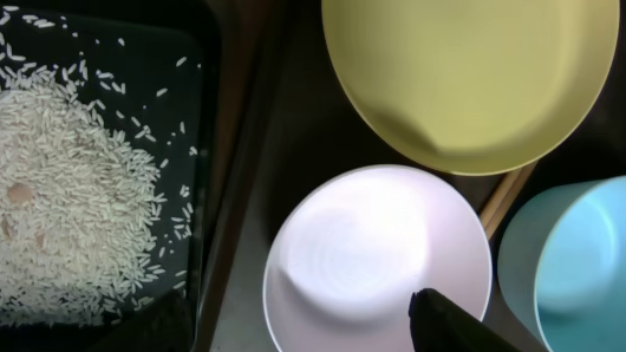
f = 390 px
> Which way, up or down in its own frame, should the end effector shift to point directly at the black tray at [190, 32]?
Go up.
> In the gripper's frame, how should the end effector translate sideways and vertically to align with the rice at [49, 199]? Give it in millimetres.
Shift 128 mm left and 26 mm down.
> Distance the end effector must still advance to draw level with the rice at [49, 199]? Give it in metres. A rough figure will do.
0.10 m.
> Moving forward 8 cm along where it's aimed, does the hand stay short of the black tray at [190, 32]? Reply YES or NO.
YES
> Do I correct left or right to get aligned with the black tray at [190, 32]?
Left!
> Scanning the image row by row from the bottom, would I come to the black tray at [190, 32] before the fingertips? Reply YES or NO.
NO.
